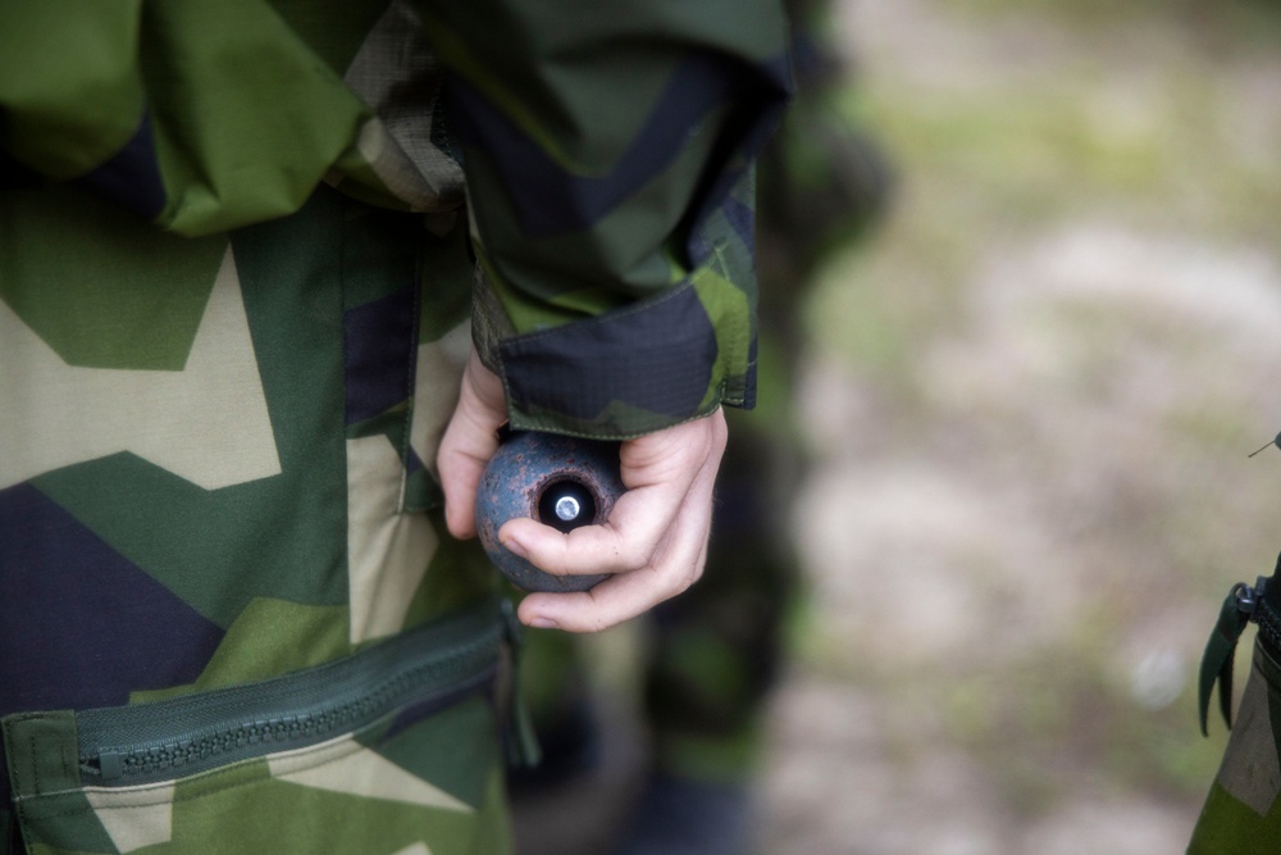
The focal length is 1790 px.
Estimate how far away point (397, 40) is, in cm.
67.9
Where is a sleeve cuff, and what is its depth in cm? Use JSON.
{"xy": [636, 364], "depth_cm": 65.9}
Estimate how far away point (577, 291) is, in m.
0.658
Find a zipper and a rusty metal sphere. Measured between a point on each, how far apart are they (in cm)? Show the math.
Zipper: at (287, 704), depth ≈ 70.8 cm
Rusty metal sphere: at (546, 498), depth ≈ 71.0 cm
Difference in the image plane ≈ 13.0 cm
Depth difference = 71.0 - 70.8 = 0.2 cm
Distance = sqrt(difference in the image plane^2 + depth difference^2) = sqrt(13.0^2 + 0.2^2) = 13.0 cm
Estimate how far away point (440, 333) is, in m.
0.744
